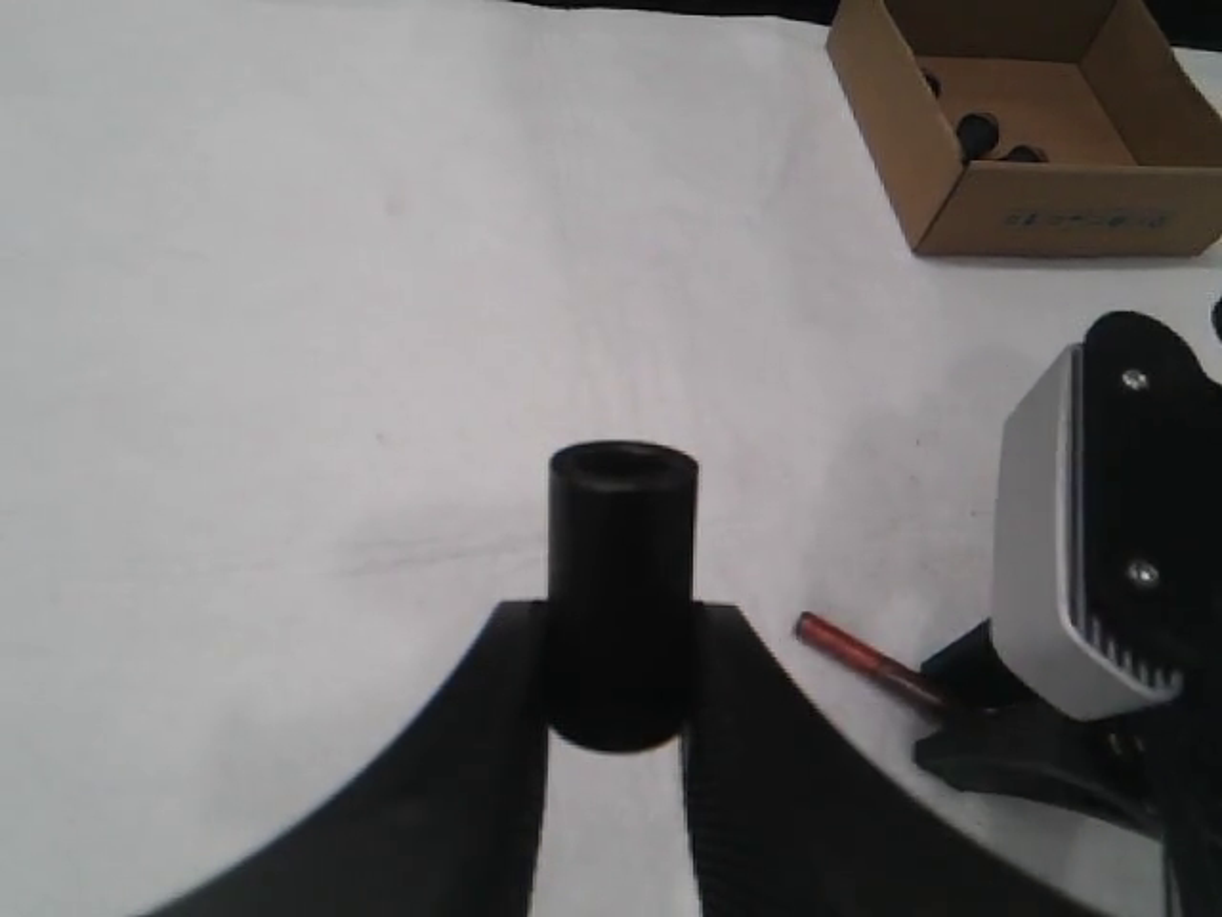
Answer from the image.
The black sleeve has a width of 1.8 centimeters.
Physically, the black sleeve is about 3.8 centimeters in length.
